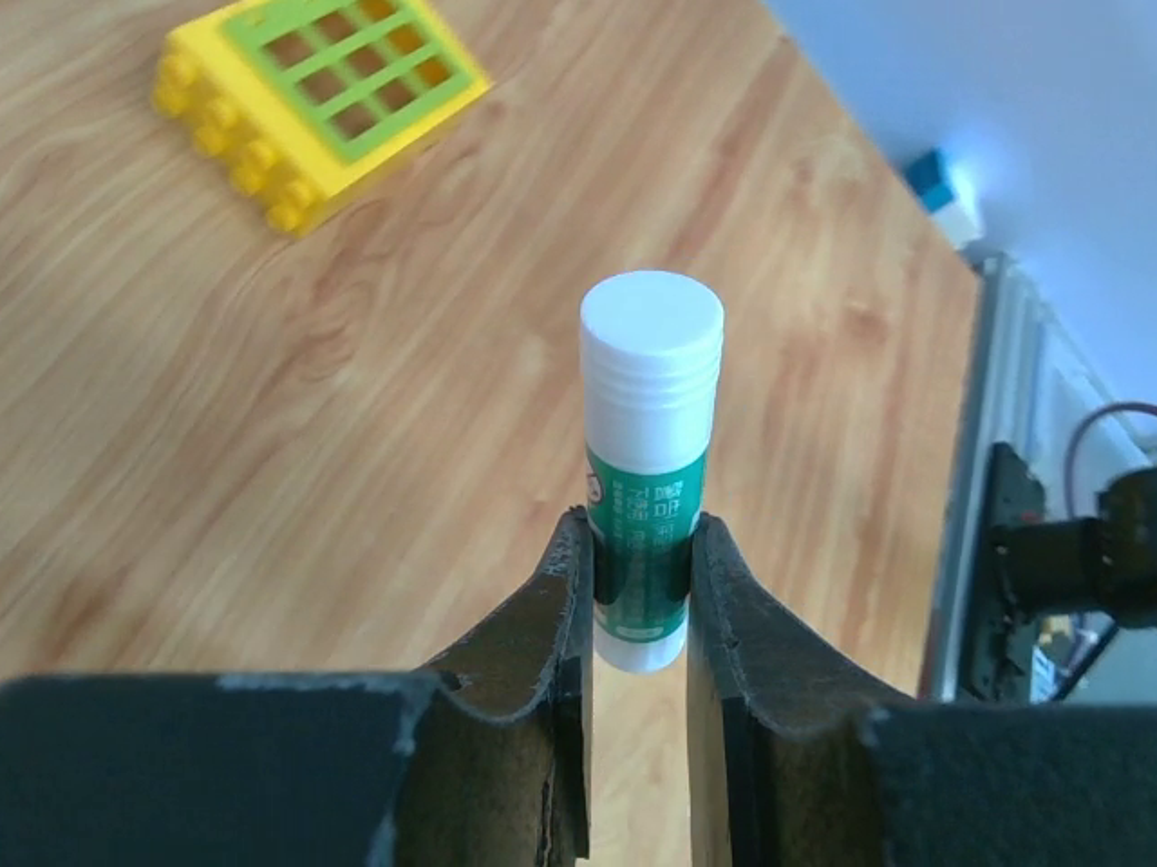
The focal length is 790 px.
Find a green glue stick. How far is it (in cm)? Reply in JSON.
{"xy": [655, 316], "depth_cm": 10.3}
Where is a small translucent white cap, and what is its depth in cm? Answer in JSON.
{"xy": [649, 658], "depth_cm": 14.7}
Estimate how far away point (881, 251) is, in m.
0.553
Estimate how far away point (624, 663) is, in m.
0.149
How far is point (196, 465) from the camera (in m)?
0.238
